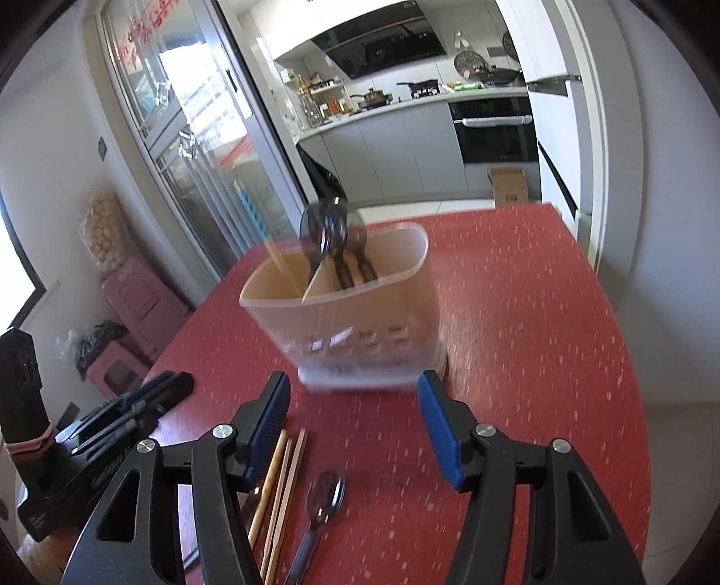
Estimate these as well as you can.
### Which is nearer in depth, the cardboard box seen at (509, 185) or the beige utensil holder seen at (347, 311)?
beige utensil holder

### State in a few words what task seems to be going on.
Sorting utensils into a holder

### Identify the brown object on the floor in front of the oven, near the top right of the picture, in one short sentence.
It is a cardboard box.

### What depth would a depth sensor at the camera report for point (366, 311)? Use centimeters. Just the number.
18.9

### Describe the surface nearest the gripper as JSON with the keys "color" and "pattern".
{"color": "red", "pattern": "speckled"}

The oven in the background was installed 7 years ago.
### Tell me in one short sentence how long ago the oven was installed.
The oven was installed 7 years ago.

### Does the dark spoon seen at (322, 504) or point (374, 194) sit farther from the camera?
point (374, 194)

